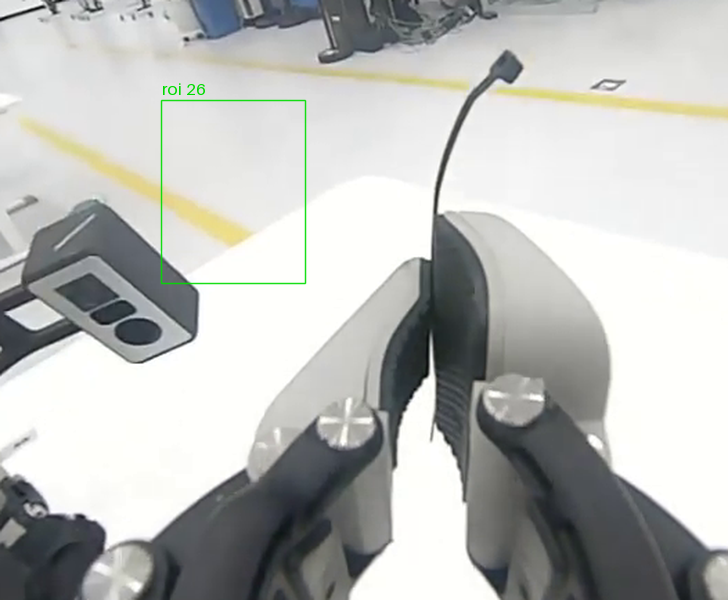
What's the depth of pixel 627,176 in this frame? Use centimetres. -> 198 cm
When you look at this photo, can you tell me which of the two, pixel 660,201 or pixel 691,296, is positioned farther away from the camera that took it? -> Pixel 660,201
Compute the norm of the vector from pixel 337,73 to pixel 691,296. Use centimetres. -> 361 cm
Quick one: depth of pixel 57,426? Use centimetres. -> 62 cm
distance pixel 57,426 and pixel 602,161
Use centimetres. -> 196 cm
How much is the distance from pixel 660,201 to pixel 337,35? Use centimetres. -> 283 cm
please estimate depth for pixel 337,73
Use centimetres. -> 380 cm
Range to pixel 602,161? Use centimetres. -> 209 cm
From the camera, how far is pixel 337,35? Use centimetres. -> 398 cm
